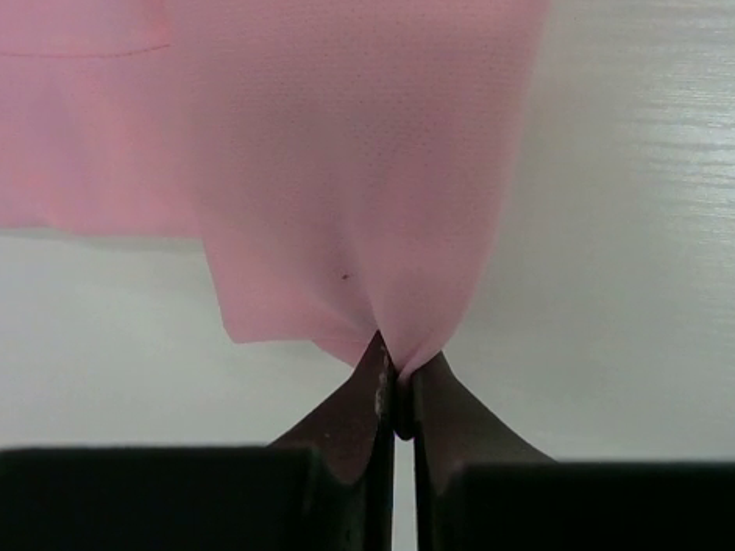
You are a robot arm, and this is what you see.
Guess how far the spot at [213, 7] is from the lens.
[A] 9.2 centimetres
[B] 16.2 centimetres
B
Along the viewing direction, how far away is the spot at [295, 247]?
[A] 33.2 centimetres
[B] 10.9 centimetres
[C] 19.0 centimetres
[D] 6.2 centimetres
C
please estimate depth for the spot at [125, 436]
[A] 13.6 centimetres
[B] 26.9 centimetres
B
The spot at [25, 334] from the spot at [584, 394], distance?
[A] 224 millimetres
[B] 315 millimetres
A
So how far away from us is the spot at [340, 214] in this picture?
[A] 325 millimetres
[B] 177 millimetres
B
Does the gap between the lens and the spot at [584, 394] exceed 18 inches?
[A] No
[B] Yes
A
